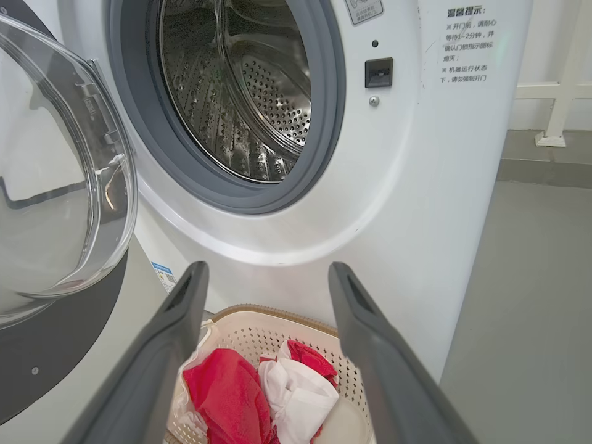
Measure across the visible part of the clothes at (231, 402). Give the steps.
Real span ≈ 9.4 cm
Opposite edges: (200, 415), (261, 390)
Span in the image = sqrt((261 - 200)^2 + (415 - 390)^2) = 66 px
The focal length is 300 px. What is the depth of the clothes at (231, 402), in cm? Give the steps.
Distance = focal length * real span / span in the image = 300 * 9.4 / 66 = 42.7 cm
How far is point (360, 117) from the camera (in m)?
0.293
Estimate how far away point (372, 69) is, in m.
0.262
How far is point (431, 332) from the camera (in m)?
0.374
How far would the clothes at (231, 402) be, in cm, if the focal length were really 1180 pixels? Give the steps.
Distance = focal length * real span / span in the image = 1180 * 9.4 / 66 = 168.1 cm
